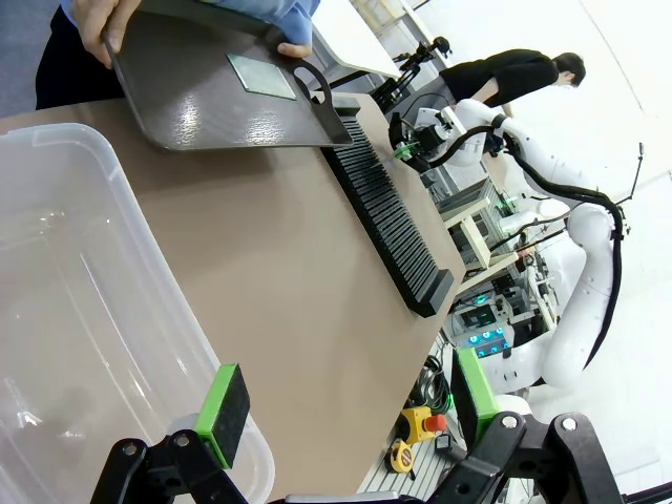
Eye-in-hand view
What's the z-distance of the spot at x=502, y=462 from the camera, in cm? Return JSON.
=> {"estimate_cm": 7.8}
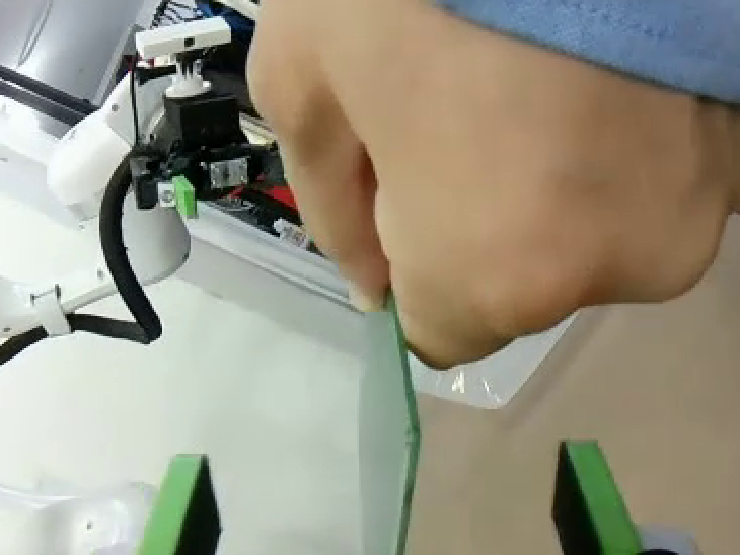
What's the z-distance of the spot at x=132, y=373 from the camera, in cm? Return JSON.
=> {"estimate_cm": 185.9}
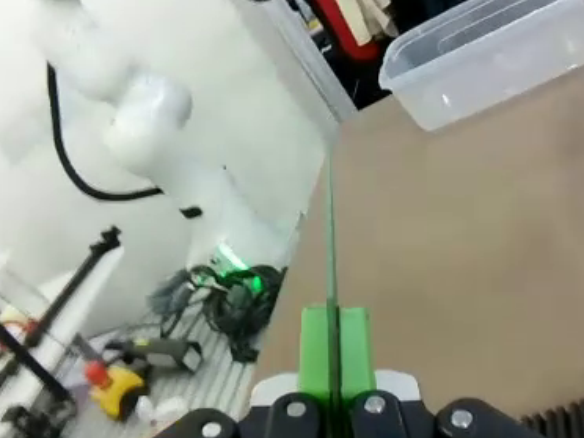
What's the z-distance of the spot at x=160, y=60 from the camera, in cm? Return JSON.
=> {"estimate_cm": 203.6}
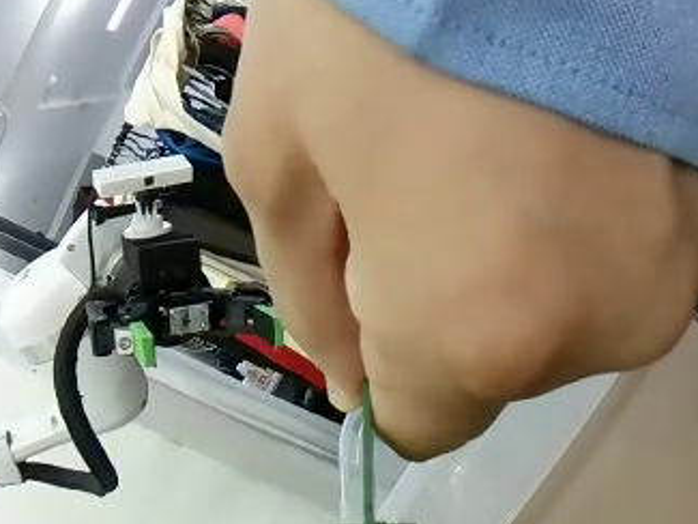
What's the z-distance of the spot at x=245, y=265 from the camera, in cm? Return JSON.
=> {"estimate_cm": 178.8}
